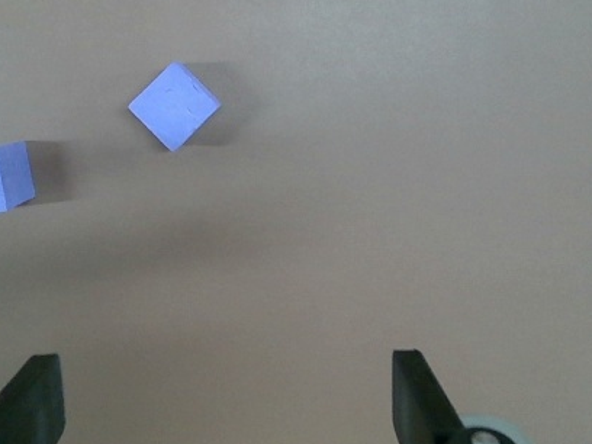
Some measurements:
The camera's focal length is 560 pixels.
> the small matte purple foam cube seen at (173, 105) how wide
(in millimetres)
63 mm
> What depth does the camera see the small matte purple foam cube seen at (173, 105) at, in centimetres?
50.5 cm
